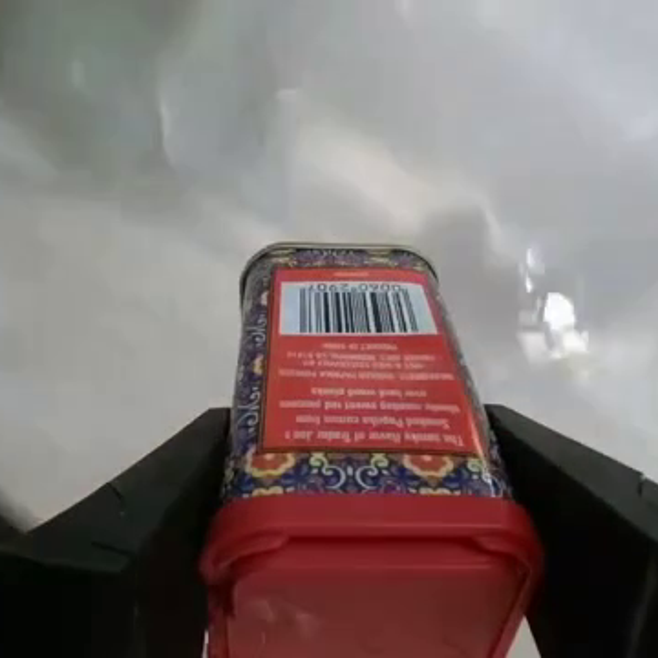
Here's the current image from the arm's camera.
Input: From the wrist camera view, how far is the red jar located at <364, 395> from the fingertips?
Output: 0.023 m
